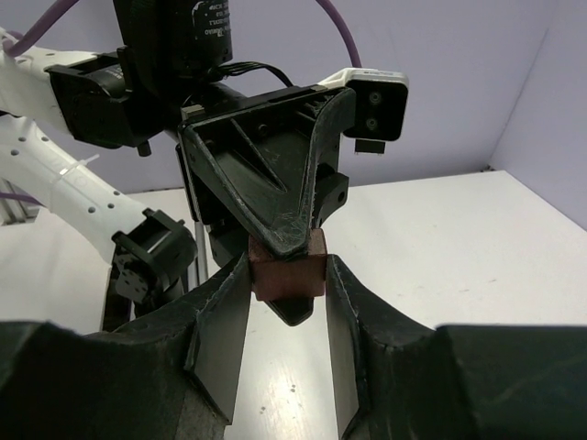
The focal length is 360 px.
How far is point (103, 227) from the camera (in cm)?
38.7
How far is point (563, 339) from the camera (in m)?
0.034
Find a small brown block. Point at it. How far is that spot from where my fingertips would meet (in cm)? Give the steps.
Where the fingertips would meet: at (287, 263), depth ≈ 14.9 cm
Small brown block: at (278, 280), depth ≈ 14.3 cm
Forward = object depth - fingertip depth = 14.3 - 14.9 = -0.6 cm
Right of the fingertips ≈ -0.3 cm
Down from the fingertips ≈ 0.6 cm
Distance = √(forward² + right² + down²) = √((-0.6)² + (-0.3)² + 0.6²) = 0.9 cm
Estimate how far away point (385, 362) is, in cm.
4.8
